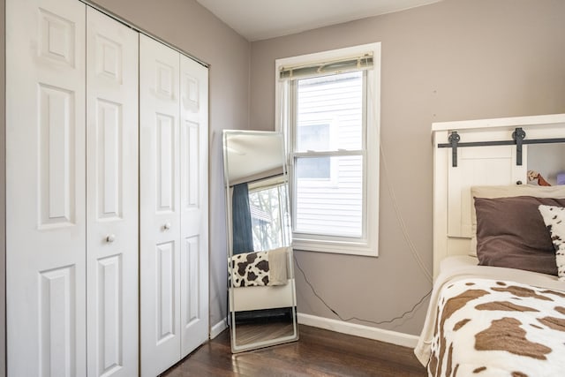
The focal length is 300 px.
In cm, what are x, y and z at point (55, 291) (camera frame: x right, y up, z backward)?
(-102, -47, -135)

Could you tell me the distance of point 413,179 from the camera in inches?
89.4

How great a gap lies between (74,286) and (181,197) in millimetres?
812

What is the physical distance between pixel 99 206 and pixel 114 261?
1.05 feet

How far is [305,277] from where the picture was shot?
104 inches

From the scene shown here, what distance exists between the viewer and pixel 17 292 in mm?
1219

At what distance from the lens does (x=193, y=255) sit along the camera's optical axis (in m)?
2.20

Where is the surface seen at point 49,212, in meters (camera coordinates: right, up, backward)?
(-1.03, -0.11, -1.33)

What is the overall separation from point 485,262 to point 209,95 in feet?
6.87

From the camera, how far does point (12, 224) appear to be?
1.20m

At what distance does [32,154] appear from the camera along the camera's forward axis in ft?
4.15

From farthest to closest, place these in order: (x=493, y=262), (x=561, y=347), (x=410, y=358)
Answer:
(x=410, y=358)
(x=493, y=262)
(x=561, y=347)

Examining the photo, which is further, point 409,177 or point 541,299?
point 409,177

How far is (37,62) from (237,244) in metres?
1.65

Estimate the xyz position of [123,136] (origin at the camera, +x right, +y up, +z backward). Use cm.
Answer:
(-88, 29, -165)

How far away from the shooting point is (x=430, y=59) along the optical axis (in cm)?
220

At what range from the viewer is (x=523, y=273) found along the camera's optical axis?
4.35 feet

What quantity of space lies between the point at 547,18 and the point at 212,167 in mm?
2479

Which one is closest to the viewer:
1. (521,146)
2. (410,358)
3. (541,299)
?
(541,299)

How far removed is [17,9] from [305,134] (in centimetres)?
196

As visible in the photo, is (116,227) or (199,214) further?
(199,214)

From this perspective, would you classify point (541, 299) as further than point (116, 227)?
No

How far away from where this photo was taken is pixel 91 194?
1494 mm
